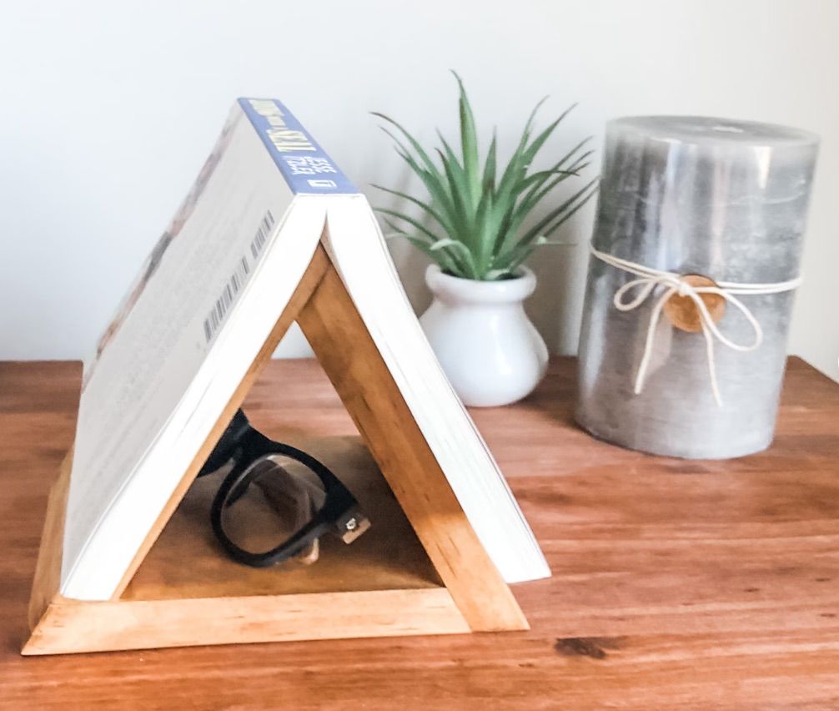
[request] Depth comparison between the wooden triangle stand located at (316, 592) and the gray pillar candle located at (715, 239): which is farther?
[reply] The gray pillar candle.
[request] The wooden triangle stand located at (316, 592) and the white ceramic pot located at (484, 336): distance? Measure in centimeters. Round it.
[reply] 22 centimeters.
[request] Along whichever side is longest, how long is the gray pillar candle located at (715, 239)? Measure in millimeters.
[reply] 155 millimeters.
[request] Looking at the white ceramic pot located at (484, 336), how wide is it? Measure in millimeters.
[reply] 61 millimeters.
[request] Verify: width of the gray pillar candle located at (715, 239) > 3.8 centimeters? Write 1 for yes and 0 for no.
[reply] 1
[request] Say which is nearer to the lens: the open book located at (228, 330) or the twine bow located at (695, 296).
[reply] The open book.
